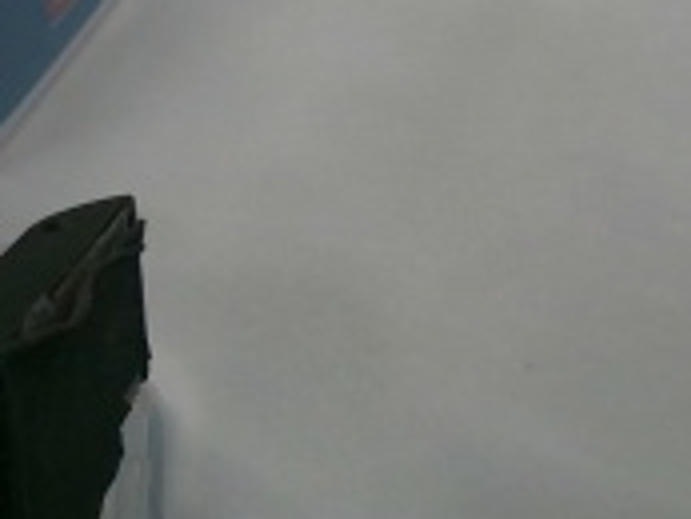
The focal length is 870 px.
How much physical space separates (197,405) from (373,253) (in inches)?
1.87

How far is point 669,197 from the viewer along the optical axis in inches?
7.08

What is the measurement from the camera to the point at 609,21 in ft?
0.663

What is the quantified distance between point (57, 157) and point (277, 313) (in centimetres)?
7.1

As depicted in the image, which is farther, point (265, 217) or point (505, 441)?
point (265, 217)

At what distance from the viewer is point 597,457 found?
0.160 meters

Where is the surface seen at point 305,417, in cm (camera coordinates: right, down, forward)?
(-0.8, 3.0, 17.2)

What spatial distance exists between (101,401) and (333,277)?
100 mm

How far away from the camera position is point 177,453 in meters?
0.173

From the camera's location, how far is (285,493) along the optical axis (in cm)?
16.6

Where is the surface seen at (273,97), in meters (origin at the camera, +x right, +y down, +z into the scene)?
(-0.017, -0.039, 0.207)

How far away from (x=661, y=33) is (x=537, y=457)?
104 millimetres

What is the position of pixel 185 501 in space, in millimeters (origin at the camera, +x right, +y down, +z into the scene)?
(-30, 46, 168)

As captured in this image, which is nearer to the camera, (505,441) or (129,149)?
(505,441)

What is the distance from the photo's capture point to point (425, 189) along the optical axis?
7.47 inches

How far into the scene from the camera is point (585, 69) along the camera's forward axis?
0.646ft

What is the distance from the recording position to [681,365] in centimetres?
16.5

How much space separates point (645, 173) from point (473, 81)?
4.5cm

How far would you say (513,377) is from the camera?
0.169 metres

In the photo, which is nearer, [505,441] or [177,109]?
[505,441]

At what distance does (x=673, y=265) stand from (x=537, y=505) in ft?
0.181
